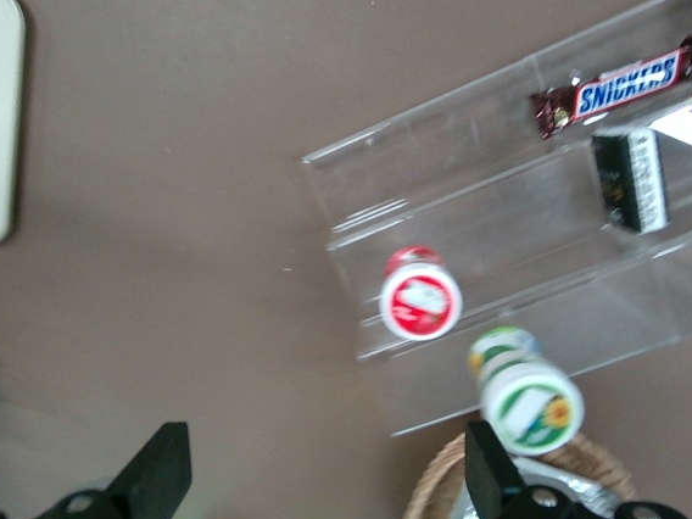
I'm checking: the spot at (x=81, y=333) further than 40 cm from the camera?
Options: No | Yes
Yes
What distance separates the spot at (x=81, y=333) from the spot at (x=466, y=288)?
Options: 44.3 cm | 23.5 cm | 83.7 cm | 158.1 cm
44.3 cm
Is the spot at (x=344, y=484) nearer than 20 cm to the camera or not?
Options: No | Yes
No
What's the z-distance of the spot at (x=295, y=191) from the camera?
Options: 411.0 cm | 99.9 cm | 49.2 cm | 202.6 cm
49.2 cm
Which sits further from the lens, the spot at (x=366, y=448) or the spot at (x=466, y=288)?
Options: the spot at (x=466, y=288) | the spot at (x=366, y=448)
the spot at (x=366, y=448)
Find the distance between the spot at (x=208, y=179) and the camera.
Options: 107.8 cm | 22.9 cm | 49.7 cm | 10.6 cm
49.7 cm
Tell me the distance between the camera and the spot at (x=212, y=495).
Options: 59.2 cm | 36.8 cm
59.2 cm
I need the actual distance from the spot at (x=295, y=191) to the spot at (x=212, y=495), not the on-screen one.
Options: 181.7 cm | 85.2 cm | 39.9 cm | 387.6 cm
39.9 cm
